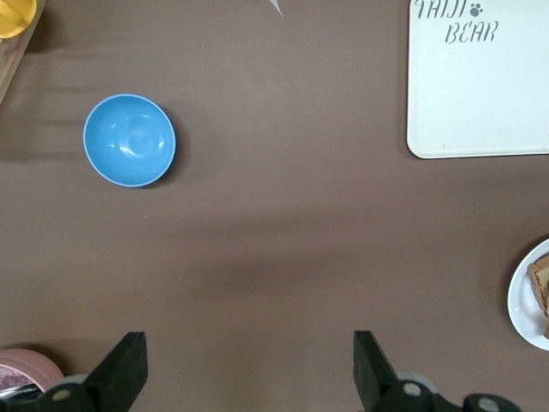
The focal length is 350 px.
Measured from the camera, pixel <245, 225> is 59.2 cm away.
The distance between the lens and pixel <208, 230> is 59.3 cm.
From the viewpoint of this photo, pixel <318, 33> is 54.1 cm away.
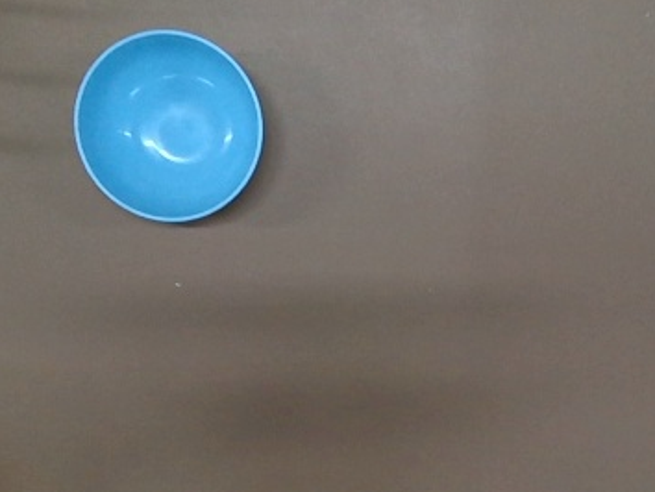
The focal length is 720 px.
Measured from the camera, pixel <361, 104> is 57.2 cm away.
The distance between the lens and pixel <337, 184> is 58.1 cm.
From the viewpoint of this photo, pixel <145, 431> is 61.3 cm away.
